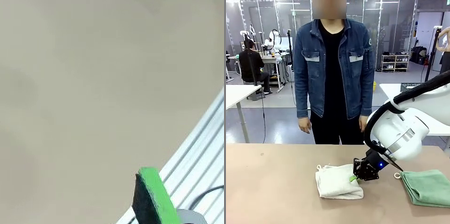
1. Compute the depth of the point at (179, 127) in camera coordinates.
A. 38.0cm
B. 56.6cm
B
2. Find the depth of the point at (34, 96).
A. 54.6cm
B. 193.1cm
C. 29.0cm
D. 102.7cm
A
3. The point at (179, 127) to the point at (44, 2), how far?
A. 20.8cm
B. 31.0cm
B
